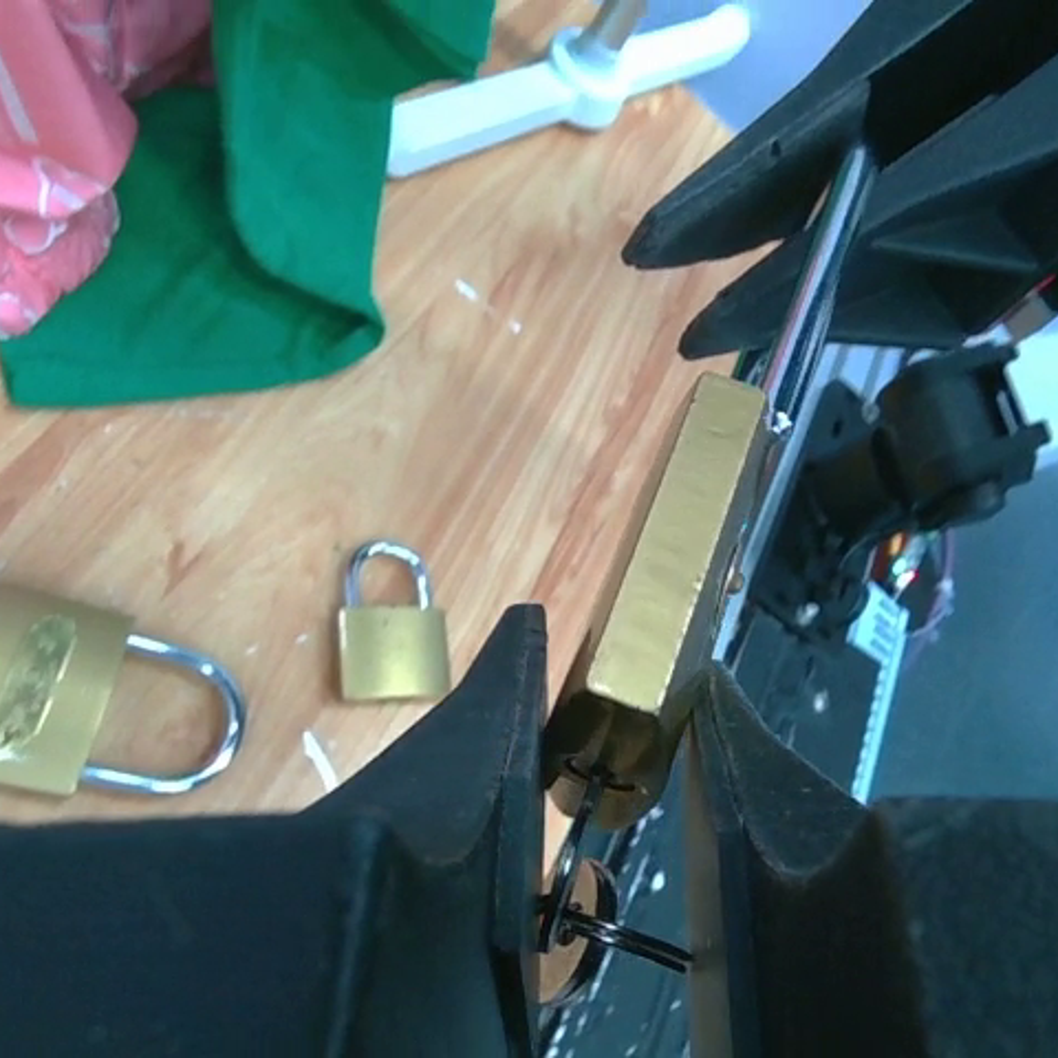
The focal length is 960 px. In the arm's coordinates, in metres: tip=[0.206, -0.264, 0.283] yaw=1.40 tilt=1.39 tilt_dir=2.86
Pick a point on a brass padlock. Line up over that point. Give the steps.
Brass padlock: at (5, 732)
Going straight down, the gripper lands at: (254, 870)
Offset right in the image ≈ -0.091 m
Offset up in the image ≈ 0.032 m
Image right, in the arm's axes = (cos(yaw), sin(yaw)) = (cos(1.40), sin(1.40)) = (0.170, 0.985)
Image up, in the arm's axes = (-sin(yaw), cos(yaw)) = (-0.985, 0.170)
Move = offset right × image right + offset up × image up = -0.091 × (0.170, 0.985) + 0.032 × (-0.985, 0.170) = (-0.047, -0.084) m
Target = tip + move = (0.206, -0.264) + (-0.047, -0.084) = (0.159, -0.348) m
Length of the move = √((-0.047)² + (-0.084)²) = 0.096 m
Lined up already (within 0.02 m)? 0.096 ≥ 0.02, so no
